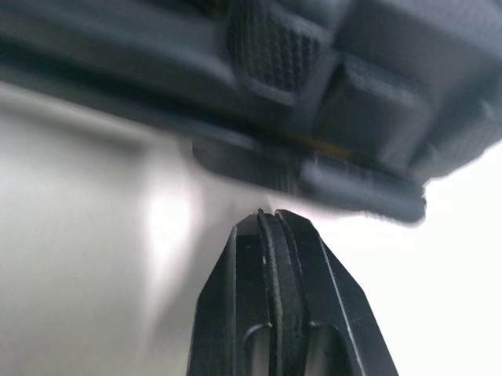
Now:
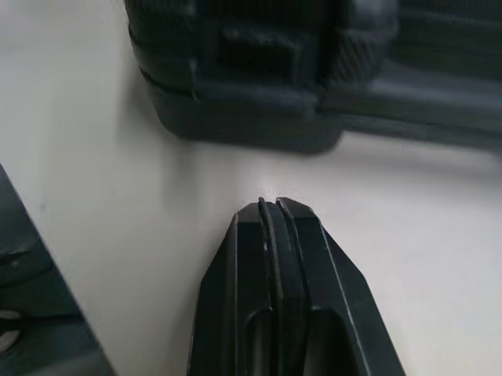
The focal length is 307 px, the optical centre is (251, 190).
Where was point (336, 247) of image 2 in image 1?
on the gripper
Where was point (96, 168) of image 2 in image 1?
out of view
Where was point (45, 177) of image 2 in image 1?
out of view
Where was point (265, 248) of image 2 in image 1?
on the gripper
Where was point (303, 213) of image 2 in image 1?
on the gripper
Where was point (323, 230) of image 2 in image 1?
on the gripper
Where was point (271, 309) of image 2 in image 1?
on the gripper
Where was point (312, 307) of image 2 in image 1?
on the gripper
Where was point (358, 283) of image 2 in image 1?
on the gripper
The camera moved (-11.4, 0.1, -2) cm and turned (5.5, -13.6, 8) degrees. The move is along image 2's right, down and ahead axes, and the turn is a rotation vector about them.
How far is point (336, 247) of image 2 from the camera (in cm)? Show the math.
Same point in image 1: it moves with the camera, so can't triangulate
Depth by eye ≈ 6.8 cm
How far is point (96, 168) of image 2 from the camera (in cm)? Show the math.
Same point in image 1: out of view, so can't triangulate
Depth by eye ≈ 10.3 cm
